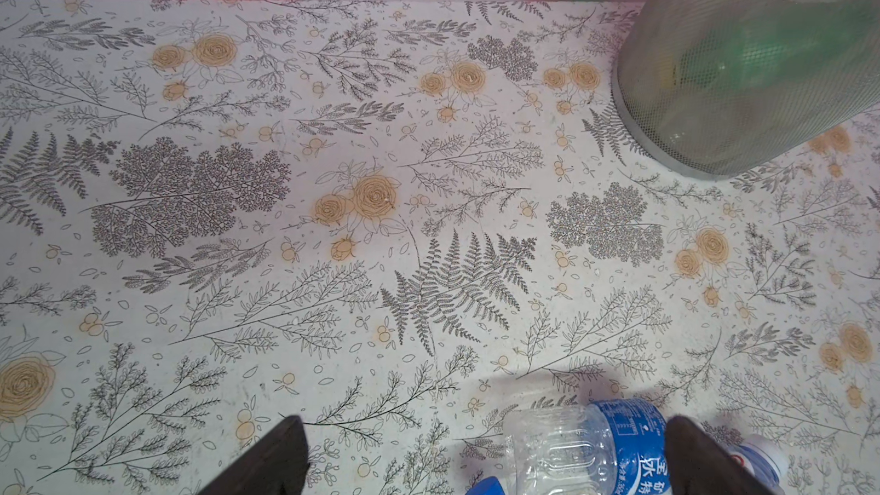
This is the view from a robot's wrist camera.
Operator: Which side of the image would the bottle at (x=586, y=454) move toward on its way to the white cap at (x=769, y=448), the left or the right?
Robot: right
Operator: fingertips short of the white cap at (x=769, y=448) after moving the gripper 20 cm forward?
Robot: No
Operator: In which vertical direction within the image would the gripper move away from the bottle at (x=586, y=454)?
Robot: up
